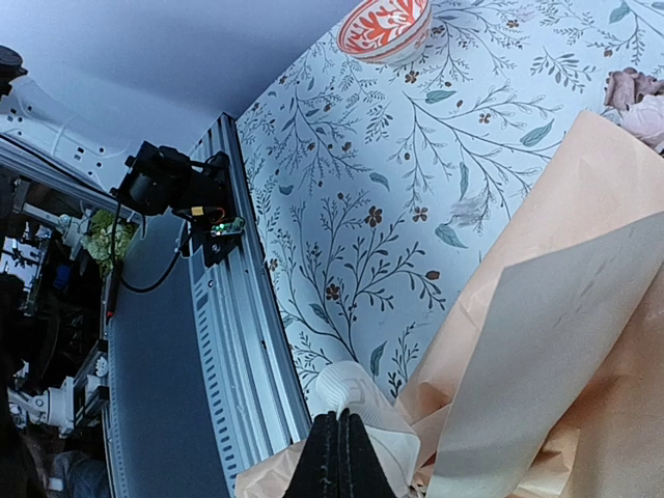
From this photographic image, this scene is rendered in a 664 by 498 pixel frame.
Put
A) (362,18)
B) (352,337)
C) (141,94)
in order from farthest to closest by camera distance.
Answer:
(141,94) → (362,18) → (352,337)

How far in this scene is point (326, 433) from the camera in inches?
3.16

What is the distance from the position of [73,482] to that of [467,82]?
1106 millimetres

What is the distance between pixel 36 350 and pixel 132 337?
2622 millimetres

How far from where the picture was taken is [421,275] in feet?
0.88

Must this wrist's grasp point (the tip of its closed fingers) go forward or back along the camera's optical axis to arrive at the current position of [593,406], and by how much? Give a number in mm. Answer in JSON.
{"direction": "forward", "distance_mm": 31}

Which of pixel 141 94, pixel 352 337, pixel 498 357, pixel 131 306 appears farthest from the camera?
pixel 131 306

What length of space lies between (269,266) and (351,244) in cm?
10.9

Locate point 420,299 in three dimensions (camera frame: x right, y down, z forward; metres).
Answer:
(0.066, 0.039, 0.261)

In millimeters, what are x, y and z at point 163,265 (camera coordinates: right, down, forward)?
(-294, 30, 562)

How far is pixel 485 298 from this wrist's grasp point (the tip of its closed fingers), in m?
0.11

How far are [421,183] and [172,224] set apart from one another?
471 mm

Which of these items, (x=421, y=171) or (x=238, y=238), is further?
(x=238, y=238)

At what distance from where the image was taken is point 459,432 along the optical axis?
0.255 feet

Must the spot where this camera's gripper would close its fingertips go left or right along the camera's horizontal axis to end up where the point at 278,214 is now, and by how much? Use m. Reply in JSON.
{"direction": "left", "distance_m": 0.065}

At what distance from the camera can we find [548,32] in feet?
0.82

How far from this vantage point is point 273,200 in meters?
0.42

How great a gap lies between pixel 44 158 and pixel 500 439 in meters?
0.78

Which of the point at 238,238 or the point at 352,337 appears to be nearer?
the point at 352,337

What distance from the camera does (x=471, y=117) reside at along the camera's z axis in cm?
28.2

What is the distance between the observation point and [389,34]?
36.4 cm

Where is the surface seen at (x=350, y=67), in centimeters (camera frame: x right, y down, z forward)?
(2.1, -23.1, 41.5)

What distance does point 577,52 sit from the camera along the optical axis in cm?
22.8

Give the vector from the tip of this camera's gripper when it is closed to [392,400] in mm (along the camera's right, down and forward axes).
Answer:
(43, 63, 154)

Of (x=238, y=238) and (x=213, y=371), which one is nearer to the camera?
(x=213, y=371)

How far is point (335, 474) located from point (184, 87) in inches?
25.68

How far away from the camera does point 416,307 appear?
262 mm
